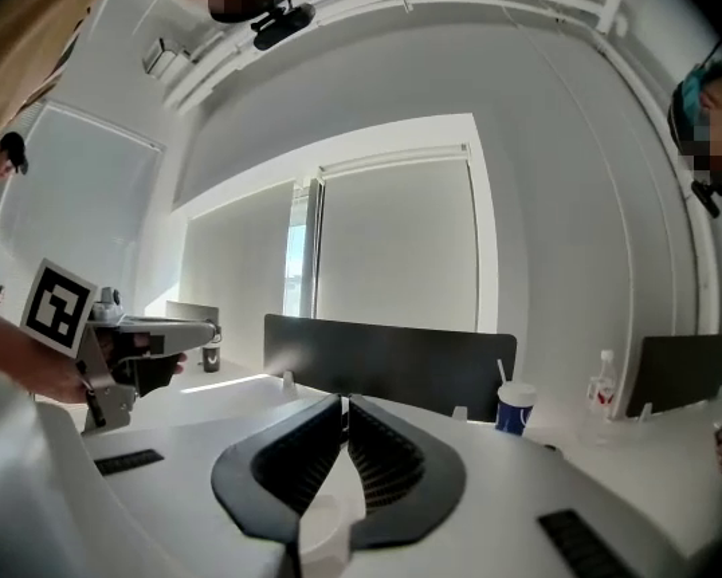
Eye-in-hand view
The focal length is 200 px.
Question: Work out how far the surface at x=486, y=255 is from the surface at x=258, y=170. (Unit: meters) Leave out the unit.
Answer: 1.149

Question: From the camera, how far is the surface at x=486, y=255? (Unit: meters) Leave out the unit.
Answer: 0.633

Question: distance camera the surface at x=289, y=137
(Unit: meters) Leave out the unit.
Answer: 0.842

Question: The surface at x=189, y=130 — depth? (Unit: meters) Leave out the unit.
Answer: 1.229

Question: please estimate depth for the surface at x=258, y=170
(Unit: meters) Leave out the unit.
Answer: 0.929

Question: how far behind the surface at x=387, y=165, depth-wise, is the surface at x=207, y=149? (Unit: meters) Leave out the unit.
Answer: 0.303

